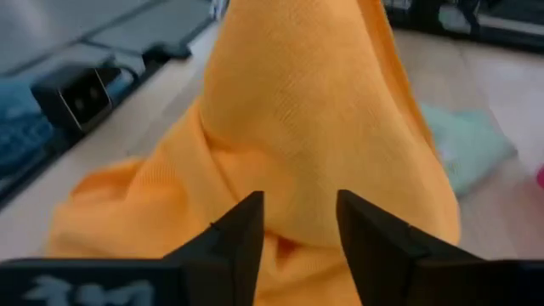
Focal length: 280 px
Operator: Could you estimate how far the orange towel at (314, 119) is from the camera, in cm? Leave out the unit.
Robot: 13.5
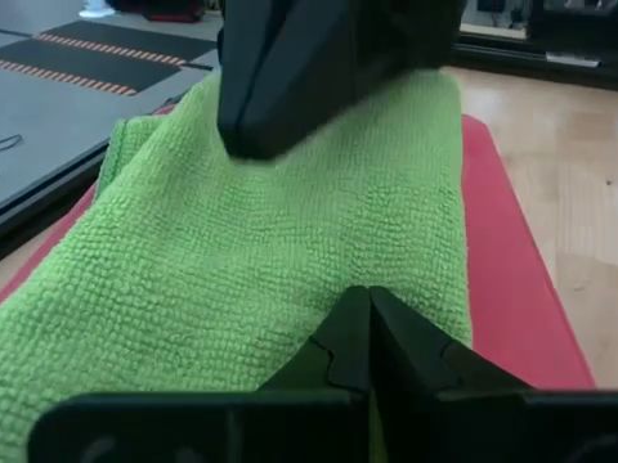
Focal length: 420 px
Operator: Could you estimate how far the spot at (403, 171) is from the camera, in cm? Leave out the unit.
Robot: 13.1
